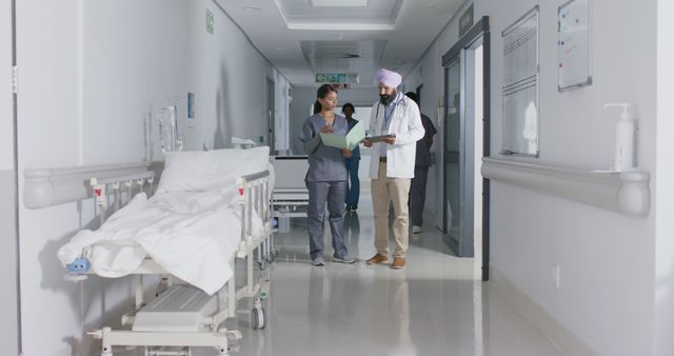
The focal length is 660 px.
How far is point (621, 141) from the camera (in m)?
2.68
